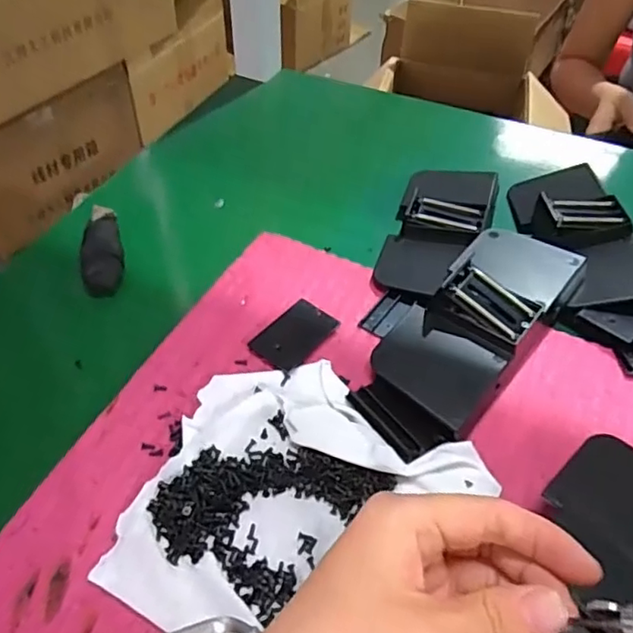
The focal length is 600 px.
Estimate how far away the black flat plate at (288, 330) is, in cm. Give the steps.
Edge pixels: (319, 309), (266, 363)
Physical size ≈ 5.1 cm
Size in the image = √((319 − 266)² + (363 − 309)²) = 76 px
Depth = focal length × physical size / size in the image = 600 × 5.1 / 76 = 40.3 cm
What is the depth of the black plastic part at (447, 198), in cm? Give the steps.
Edge pixels: (402, 198), (495, 204)
Physical size ≈ 7.7 cm
Size in the image = √((495 − 402)² + (204 − 198)²) = 93 px
Depth = focal length × physical size / size in the image = 600 × 7.7 / 93 = 49.7 cm
